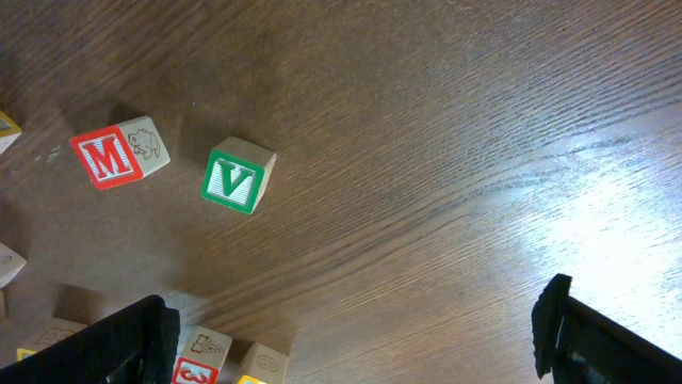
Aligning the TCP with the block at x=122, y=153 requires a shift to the left.
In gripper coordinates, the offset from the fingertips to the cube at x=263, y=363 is 0.056 metres to the left, 0.153 metres down and 0.108 metres forward.
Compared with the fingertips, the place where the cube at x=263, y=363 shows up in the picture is lower.
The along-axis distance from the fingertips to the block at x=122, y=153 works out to 0.099 metres.
